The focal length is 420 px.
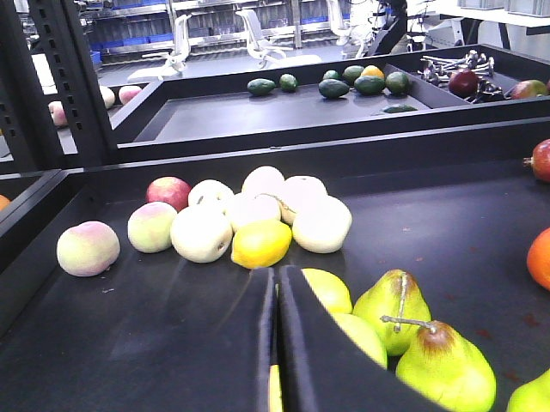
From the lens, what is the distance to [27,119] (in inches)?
33.17

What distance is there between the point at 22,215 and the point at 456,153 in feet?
2.498

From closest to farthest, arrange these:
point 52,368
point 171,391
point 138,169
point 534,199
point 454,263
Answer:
point 171,391 → point 52,368 → point 454,263 → point 534,199 → point 138,169

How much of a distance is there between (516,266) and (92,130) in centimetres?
74.3

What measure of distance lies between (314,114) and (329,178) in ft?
1.447

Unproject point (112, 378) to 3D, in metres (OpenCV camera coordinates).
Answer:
(-0.167, 0.194, 0.448)

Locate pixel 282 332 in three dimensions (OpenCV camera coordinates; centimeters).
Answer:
(0.2, 3.2, 9.9)

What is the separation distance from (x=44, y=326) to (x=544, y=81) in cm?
128.5

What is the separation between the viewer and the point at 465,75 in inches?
46.29

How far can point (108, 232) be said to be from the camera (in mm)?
630

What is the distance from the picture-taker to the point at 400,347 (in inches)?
15.88

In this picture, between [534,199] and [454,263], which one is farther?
[534,199]

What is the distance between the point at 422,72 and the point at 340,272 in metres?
1.210

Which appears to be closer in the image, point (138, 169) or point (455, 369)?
point (455, 369)

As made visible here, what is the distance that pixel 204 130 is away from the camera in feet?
3.943

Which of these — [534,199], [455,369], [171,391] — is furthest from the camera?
[534,199]

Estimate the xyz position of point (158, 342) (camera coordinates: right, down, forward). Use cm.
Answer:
(-12.9, 17.1, 48.8)

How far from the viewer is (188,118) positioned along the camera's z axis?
1.326m

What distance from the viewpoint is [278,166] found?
0.819m

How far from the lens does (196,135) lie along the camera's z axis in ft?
3.823

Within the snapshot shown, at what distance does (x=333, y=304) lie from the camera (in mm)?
441

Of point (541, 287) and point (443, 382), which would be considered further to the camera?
point (541, 287)
